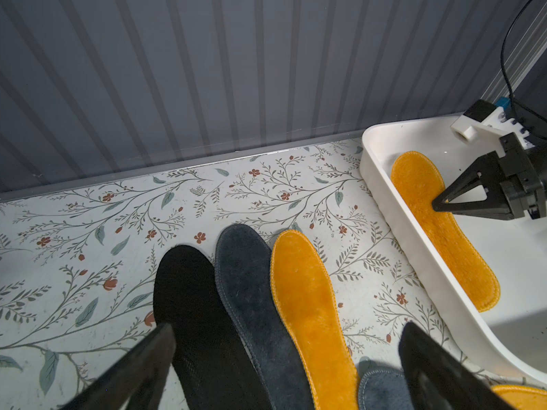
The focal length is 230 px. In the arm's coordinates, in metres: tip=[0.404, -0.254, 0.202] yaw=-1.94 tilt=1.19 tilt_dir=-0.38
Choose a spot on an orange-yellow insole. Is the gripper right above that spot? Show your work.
Orange-yellow insole: at (416, 178)
Going straight down, the gripper lands at: (278, 384)
Error right in the picture: about 0.213 m
Error up in the picture: about 0.245 m
Picture right, in the arm's axes = (cos(yaw), sin(yaw)) = (cos(-1.94), sin(-1.94)) = (-0.361, -0.933)
Picture up, in the arm's axes = (-sin(yaw), cos(yaw)) = (0.933, -0.361)
Move = error right * picture right + error up * picture up = 0.213 * (-0.361, -0.933) + 0.245 * (0.933, -0.361) = (0.152, -0.287) m
Target = tip + move = (0.404, -0.254) + (0.152, -0.287) = (0.556, -0.541) m
Length of the move = sqrt(0.152^2 + (-0.287)^2) = 0.325 m
Lined up (within 0.02 m)? 0.325 >= 0.02, so no
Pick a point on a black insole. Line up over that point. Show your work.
Black insole: at (218, 376)
Going straight down, the gripper lands at: (278, 384)
Error right in the picture: about -0.062 m
Error up in the picture: about 0.006 m
Picture right, in the arm's axes = (cos(yaw), sin(yaw)) = (cos(-1.94), sin(-1.94)) = (-0.361, -0.933)
Picture up, in the arm's axes = (-sin(yaw), cos(yaw)) = (0.933, -0.361)
Move = error right * picture right + error up * picture up = -0.062 * (-0.361, -0.933) + 0.006 * (0.933, -0.361) = (0.028, 0.056) m
Target = tip + move = (0.404, -0.254) + (0.028, 0.056) = (0.432, -0.198) m
Length of the move = sqrt(0.028^2 + 0.056^2) = 0.063 m
Lined up before moving (within 0.02 m)? 0.063 >= 0.02, so no
